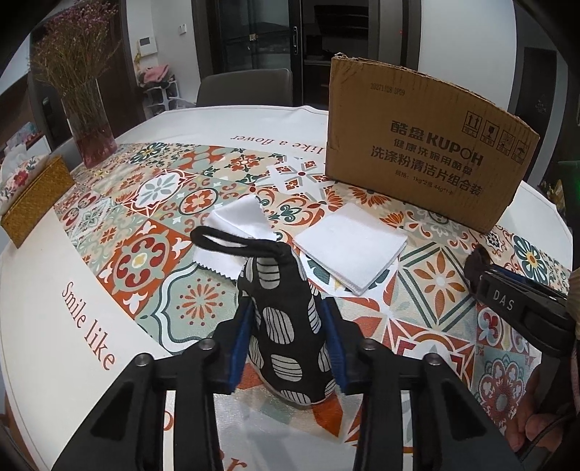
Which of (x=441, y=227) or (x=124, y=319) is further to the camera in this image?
(x=441, y=227)

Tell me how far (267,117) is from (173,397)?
0.542 m

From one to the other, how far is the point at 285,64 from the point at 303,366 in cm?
188.3

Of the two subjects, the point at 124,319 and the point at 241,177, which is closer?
the point at 124,319

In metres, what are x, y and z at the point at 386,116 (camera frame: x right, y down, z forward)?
(0.095, -0.125, 0.172)

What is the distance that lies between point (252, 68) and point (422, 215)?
1.695m

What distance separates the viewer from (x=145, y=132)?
20.58 inches

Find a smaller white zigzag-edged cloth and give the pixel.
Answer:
[231, 232]

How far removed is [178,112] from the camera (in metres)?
0.640

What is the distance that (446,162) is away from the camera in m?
0.172

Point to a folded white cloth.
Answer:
(352,246)

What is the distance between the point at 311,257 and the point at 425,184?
0.498 feet

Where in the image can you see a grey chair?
(242, 87)

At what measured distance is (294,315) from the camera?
88 millimetres

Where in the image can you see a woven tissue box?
(32,196)

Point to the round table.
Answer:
(46, 297)

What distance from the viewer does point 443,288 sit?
0.159m

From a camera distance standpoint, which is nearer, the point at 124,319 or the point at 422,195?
the point at 124,319

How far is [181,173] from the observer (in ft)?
0.986

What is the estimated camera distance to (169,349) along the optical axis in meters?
0.136

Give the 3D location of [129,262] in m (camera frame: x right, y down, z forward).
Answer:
(-0.165, 0.017, 0.190)

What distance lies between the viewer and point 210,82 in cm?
59.7

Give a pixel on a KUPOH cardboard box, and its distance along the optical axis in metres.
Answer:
(424, 149), 0.176 metres
